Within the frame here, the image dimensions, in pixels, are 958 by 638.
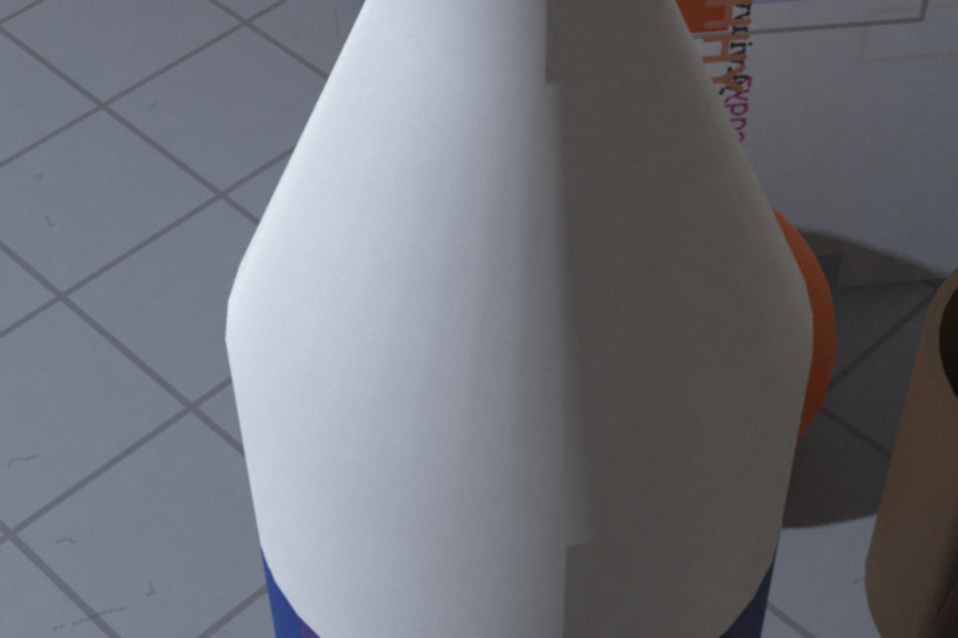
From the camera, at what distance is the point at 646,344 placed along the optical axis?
0.203m

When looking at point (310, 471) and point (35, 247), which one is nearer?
point (310, 471)

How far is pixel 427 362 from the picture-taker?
7.96 inches

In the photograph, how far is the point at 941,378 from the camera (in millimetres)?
362

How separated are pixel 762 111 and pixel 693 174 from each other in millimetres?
249

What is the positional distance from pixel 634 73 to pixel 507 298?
0.028 m

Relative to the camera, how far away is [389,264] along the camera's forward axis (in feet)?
0.657

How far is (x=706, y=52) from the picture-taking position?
428 millimetres

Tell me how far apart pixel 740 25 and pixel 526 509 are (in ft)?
0.788

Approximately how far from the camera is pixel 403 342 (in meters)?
0.203

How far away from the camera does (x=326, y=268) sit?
0.207 meters

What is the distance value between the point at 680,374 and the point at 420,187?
0.123ft

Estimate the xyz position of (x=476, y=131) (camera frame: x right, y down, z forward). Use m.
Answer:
(0.000, -0.020, 0.190)

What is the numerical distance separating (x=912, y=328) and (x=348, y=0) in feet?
0.703

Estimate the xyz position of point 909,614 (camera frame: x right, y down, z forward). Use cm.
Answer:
(9.5, 6.5, 40.1)

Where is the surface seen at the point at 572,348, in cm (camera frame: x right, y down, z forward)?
(1.0, 0.3, 20.0)

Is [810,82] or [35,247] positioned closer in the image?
[810,82]

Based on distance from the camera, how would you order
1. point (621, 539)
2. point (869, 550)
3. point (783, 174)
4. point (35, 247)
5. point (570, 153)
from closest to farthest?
point (570, 153), point (621, 539), point (869, 550), point (783, 174), point (35, 247)

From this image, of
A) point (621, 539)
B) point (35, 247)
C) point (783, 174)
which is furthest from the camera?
point (35, 247)

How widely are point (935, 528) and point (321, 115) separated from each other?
213 mm

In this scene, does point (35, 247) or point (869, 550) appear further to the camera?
point (35, 247)

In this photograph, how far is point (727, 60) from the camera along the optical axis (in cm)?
43.0

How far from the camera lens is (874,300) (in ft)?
1.611
